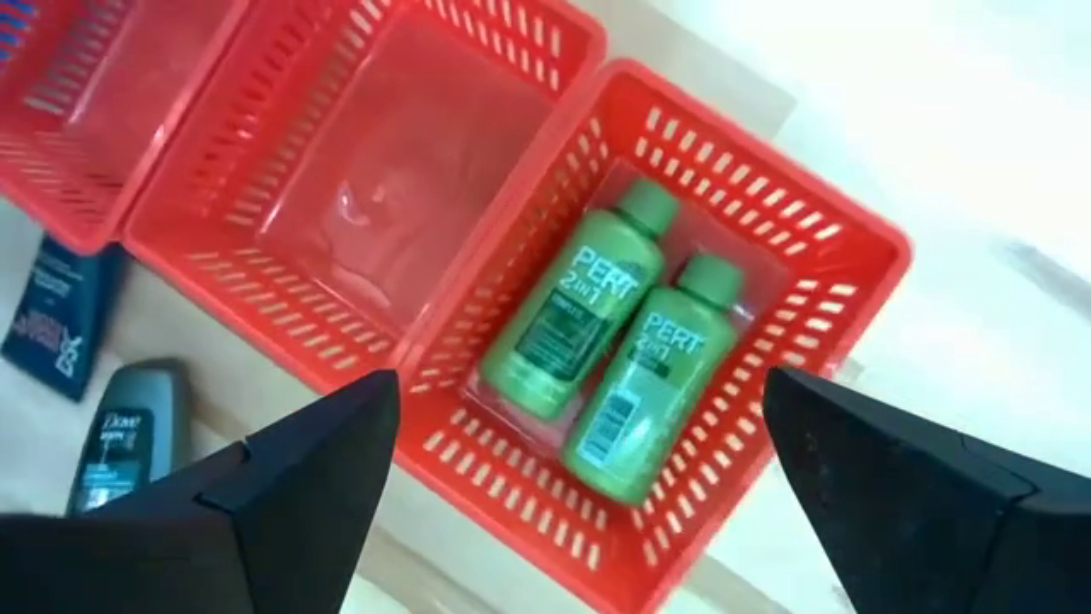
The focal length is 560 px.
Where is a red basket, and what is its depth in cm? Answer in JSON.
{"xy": [616, 551], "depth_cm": 20.5}
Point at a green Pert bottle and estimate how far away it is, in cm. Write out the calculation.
Pixel: (542, 355)
Endpoints: (511, 400), (662, 187)
Span in the image = sqrt((662 - 511)^2 + (400 - 187)^2) = 261 px
True span ≈ 9.8 cm
Depth = focal length * true span / span in the image = 560 * 9.8 / 261 = 21.0 cm
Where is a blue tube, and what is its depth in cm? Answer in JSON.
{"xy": [70, 295], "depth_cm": 24.4}
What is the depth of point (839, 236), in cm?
18.3
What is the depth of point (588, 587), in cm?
18.1
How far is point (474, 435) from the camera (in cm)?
22.1
